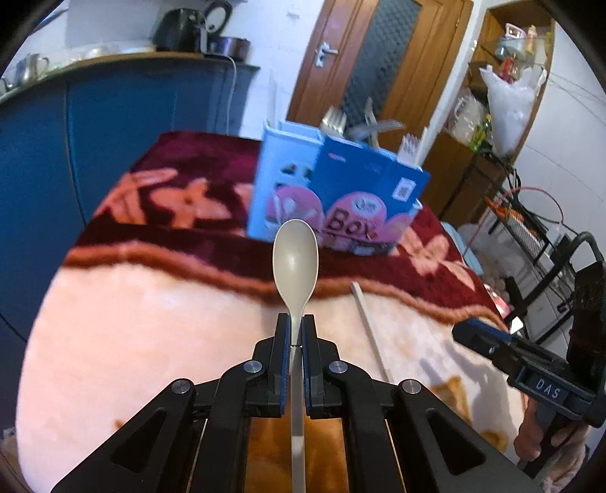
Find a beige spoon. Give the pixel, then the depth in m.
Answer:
(295,261), 0.142 m

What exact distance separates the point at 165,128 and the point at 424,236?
0.891 metres

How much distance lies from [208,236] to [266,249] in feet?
0.192

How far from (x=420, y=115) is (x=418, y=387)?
1.598 m

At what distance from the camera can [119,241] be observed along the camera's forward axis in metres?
0.180

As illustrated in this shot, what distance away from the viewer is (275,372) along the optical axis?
0.077m

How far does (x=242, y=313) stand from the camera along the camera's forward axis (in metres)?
0.172

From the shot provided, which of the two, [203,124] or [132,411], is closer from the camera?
[132,411]

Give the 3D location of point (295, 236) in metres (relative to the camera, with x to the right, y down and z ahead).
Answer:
(-0.001, -0.014, 0.148)

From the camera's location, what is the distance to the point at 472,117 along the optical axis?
804 mm

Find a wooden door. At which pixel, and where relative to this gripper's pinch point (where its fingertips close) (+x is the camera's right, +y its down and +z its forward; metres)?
[375,64], offset (0.456, -1.185, 0.837)

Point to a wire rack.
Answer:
(530, 227)

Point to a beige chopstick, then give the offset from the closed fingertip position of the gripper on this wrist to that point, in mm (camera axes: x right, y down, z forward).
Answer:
[369, 333], offset (61, 28, 55)

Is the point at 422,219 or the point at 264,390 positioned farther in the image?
the point at 422,219

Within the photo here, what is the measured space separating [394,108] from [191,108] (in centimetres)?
114.8

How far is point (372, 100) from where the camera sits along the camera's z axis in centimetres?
113.4

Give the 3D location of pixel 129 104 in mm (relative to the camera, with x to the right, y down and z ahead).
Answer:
(-490, -452, 432)

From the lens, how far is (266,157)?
0.608ft

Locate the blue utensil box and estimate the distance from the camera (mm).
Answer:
(333, 193), 203 mm

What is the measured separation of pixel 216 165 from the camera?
0.327m

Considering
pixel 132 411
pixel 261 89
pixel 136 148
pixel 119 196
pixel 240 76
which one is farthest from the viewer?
pixel 261 89

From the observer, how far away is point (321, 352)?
0.091m
